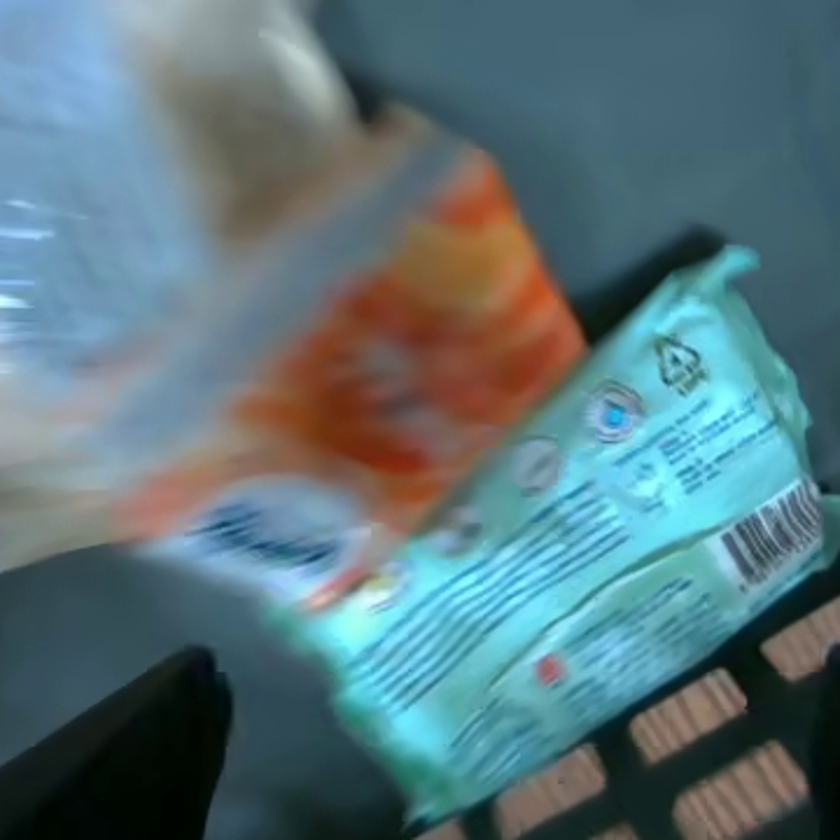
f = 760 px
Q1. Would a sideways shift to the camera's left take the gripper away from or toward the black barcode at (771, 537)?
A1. Away from.

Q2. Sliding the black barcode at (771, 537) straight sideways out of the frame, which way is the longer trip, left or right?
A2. Left.

